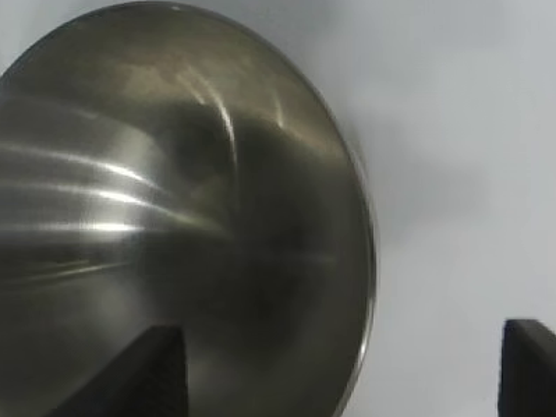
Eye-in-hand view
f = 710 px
- Work out how far the surface at x=227, y=52 is from the surface at x=126, y=328.
- 14.4 cm.
- How far does the surface at x=227, y=52 lie from the point of view of this shot?
- 29.9 cm.
- Please estimate how far the surface at x=195, y=370 lies from the surface at x=374, y=166.
- 12.8 cm.
- How long would a straight line from the surface at x=372, y=360 to the surface at x=172, y=70 be?
- 16.3 cm.
- The surface at x=172, y=70 is less than 18 cm from camera, true? Reply YES or NO.
- NO.
- Guess how far the surface at x=300, y=356 is from the lens.
- 32.3 cm.
- distance camera the surface at x=374, y=166
- 34.0 cm.
